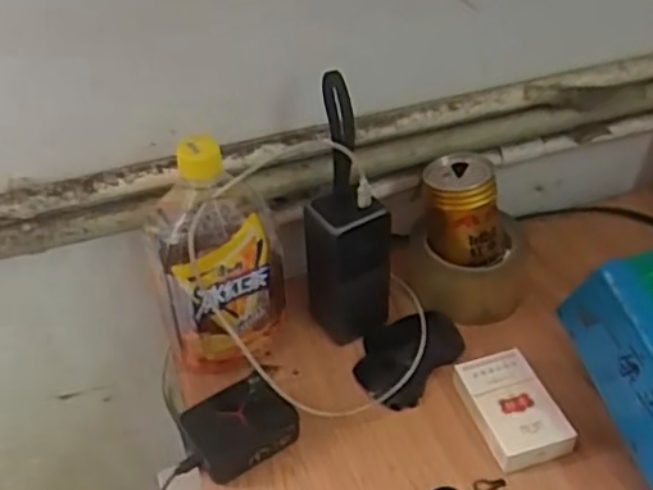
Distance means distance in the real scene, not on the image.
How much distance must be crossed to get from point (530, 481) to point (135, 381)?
40.7cm

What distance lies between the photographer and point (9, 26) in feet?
1.770

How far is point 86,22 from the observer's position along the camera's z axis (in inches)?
21.72

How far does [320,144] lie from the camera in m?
0.634

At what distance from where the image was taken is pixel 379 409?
23.55 inches

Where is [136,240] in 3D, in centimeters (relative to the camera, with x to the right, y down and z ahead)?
(-15.9, -0.4, 63.1)

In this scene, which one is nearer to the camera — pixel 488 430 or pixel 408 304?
pixel 488 430

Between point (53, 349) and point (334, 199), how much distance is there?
1.030 ft

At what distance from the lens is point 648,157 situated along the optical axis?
0.793 m

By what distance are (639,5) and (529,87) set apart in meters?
0.125

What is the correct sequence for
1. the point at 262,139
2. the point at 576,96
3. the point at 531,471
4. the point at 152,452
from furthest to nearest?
the point at 152,452
the point at 576,96
the point at 262,139
the point at 531,471

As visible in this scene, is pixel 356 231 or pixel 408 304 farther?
pixel 408 304

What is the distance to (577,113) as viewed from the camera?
691mm

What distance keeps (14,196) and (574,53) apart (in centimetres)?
50.6

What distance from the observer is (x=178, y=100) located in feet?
2.016

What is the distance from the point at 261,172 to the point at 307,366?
6.51 inches

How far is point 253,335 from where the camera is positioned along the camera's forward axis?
60.7cm

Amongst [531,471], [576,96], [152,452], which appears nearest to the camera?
[531,471]

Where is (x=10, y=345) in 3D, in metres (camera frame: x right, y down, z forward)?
(-0.286, 0.091, 0.685)

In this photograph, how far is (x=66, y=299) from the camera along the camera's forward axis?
66.4cm

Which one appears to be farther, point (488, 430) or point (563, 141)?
point (563, 141)

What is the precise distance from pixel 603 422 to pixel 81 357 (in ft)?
1.541

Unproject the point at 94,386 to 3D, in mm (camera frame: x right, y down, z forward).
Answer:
(-232, 142, 754)
